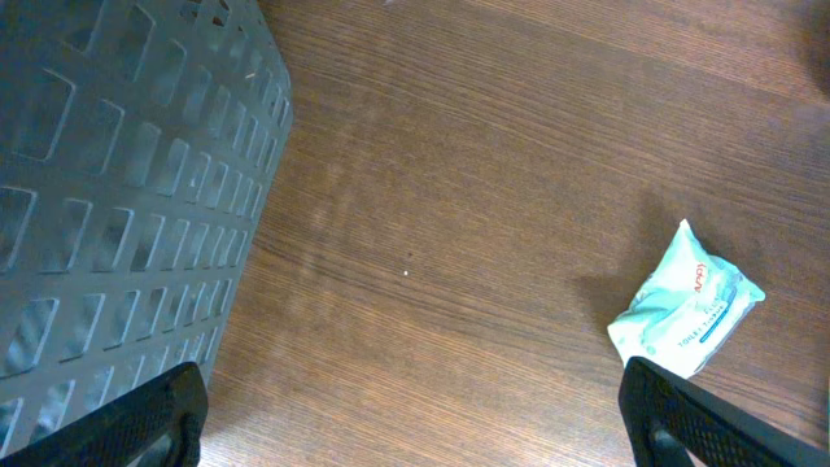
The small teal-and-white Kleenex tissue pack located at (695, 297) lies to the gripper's right.
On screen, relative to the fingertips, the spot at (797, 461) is lower.
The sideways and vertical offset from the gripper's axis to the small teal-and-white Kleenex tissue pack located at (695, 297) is 204mm right and 104mm down.
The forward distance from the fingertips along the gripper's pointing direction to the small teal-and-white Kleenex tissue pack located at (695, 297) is 184mm.
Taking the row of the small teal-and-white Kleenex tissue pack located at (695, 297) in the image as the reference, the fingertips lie below it.
